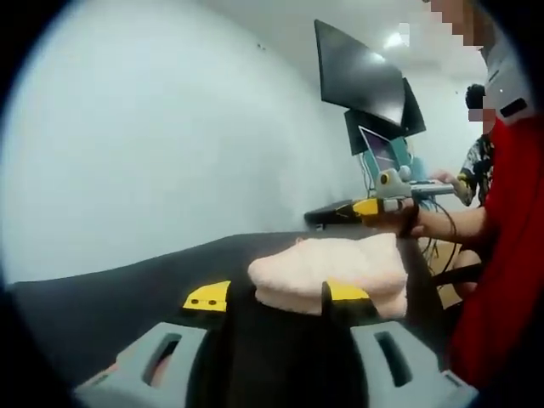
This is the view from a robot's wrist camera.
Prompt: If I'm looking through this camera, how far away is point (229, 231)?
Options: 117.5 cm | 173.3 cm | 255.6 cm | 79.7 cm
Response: 79.7 cm

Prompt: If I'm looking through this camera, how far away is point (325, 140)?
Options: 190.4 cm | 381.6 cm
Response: 190.4 cm

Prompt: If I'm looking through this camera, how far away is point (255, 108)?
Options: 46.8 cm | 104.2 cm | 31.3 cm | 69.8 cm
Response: 104.2 cm

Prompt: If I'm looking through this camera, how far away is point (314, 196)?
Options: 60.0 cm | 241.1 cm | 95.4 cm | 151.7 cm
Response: 151.7 cm

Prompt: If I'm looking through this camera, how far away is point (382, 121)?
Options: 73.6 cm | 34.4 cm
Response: 73.6 cm

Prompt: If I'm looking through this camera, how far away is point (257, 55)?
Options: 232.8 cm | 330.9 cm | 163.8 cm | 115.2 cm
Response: 115.2 cm

